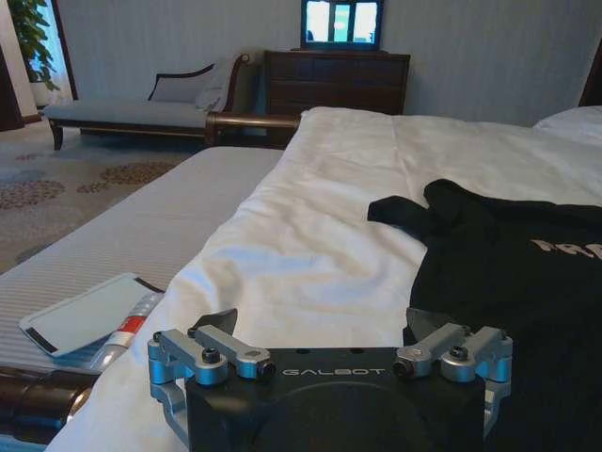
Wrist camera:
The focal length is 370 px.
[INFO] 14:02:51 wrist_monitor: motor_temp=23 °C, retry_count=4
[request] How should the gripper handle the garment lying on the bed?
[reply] Pinch the fabric and lift gently.
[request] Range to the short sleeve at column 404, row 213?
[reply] 1.7 feet.
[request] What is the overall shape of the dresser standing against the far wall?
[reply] Rectangular
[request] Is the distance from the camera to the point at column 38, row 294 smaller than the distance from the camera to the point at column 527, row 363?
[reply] No.
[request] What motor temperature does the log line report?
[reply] 23 °C
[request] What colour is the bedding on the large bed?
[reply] White
